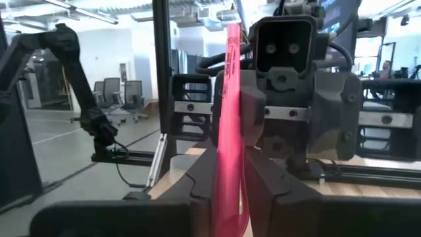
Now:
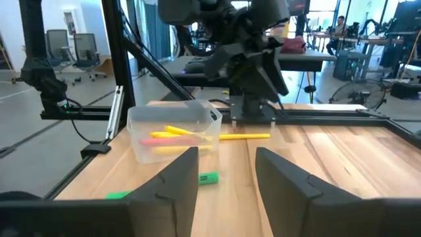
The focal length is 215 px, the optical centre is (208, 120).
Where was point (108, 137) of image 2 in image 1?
[149, 185]
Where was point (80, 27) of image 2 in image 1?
[131, 75]
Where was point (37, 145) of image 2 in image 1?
[81, 181]
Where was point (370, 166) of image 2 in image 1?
out of view
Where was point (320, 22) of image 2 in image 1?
[361, 67]
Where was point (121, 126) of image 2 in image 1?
[162, 174]
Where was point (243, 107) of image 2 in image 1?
[287, 160]
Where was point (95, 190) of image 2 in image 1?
out of view
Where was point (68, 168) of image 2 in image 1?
hidden
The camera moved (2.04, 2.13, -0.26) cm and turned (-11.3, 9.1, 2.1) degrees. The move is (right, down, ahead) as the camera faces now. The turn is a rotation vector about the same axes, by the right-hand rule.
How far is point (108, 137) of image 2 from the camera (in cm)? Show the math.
In image 1: (149, 185)
Lens distortion: small
With the camera's turn undone = (149, 185) rotated by (11.3, -9.1, -2.1) degrees = (115, 146)
Disparity in y = 146 - 137 = 9 px, too small to triangulate
Estimated depth ~ 53.5 cm
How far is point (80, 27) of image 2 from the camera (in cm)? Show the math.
In image 1: (131, 75)
Lens distortion: small
With the camera's turn undone = (131, 75) rotated by (11.3, -9.1, -2.1) degrees = (80, 27)
Disparity in x = 80 - 80 = 0 px, too small to triangulate
Estimated depth ~ 433.2 cm
